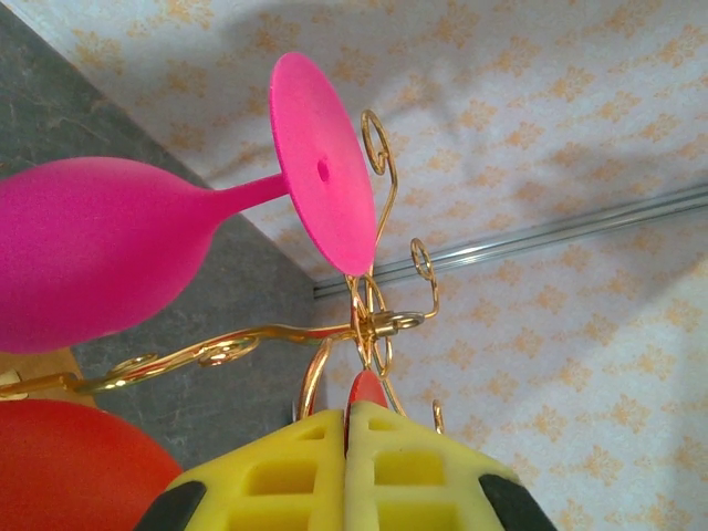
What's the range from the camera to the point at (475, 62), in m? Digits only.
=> 0.524
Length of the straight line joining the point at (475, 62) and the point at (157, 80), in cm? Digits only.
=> 38.3
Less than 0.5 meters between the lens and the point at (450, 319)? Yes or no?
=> no
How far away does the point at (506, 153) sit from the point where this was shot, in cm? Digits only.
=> 66.8
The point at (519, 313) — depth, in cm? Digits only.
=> 82.4
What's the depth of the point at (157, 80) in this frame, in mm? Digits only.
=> 516
